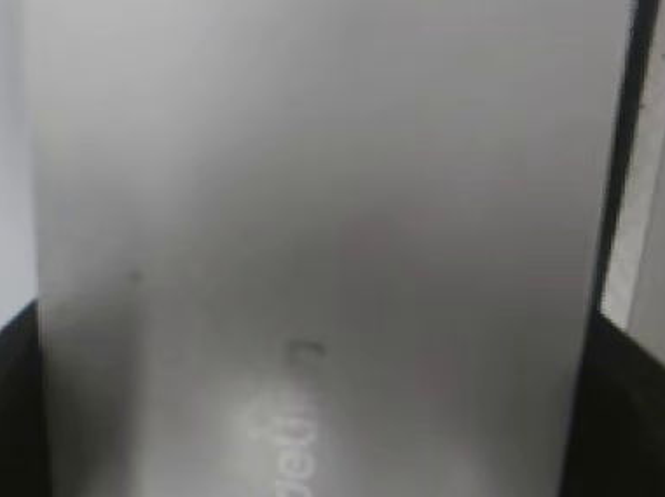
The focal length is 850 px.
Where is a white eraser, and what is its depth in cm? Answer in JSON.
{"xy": [322, 210], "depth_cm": 8.9}
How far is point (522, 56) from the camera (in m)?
0.086
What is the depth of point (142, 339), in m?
0.093
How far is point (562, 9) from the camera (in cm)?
8.5
